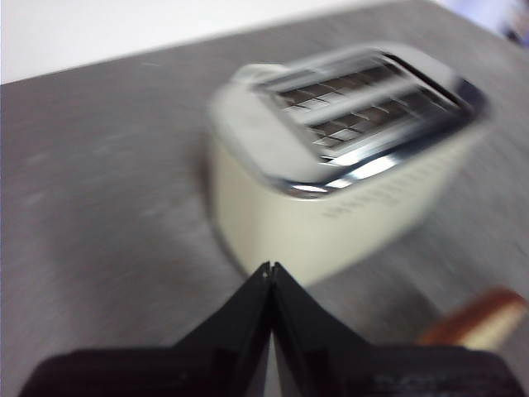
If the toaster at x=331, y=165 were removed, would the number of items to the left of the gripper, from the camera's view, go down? no
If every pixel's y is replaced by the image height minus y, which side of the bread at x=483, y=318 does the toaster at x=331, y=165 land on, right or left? left
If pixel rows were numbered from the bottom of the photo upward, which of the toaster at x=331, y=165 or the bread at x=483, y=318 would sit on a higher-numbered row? the toaster
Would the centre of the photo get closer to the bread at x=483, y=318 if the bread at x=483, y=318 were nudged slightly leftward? yes
